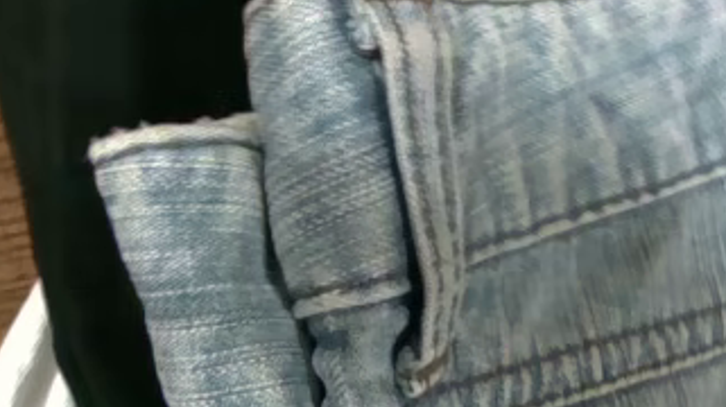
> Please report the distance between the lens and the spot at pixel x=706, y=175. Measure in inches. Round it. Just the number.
5
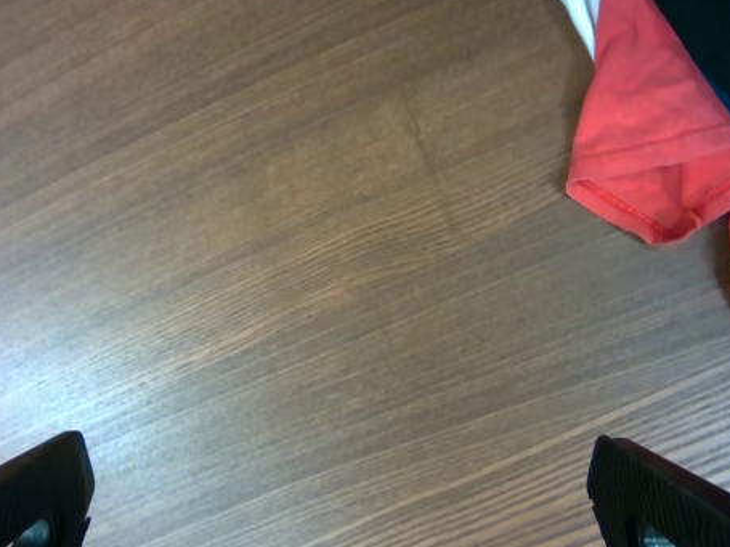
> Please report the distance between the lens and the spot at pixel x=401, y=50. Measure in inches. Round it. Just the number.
13
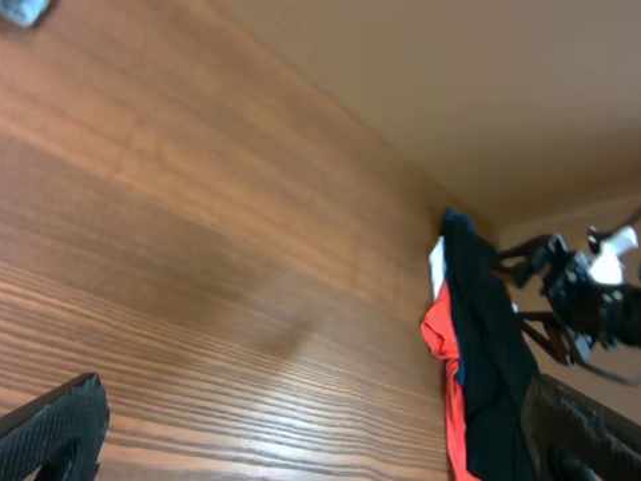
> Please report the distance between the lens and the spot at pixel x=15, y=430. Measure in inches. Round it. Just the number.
3
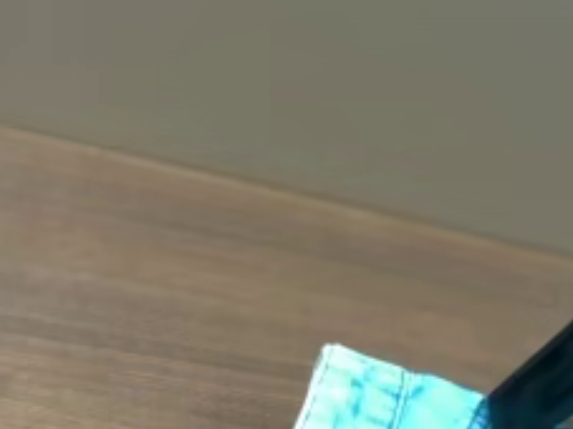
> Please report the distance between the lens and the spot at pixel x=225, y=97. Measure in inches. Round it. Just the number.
23
